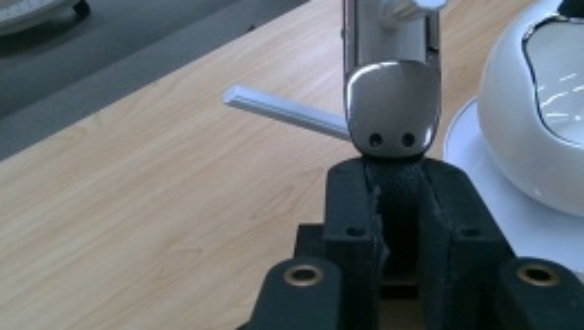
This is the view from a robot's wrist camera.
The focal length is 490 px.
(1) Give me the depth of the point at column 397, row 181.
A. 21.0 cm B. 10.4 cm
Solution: B
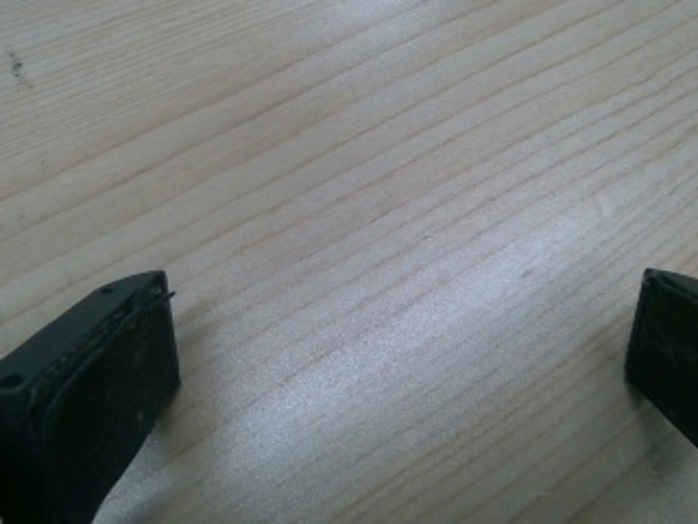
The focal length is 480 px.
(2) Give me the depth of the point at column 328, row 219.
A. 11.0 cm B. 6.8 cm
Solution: A
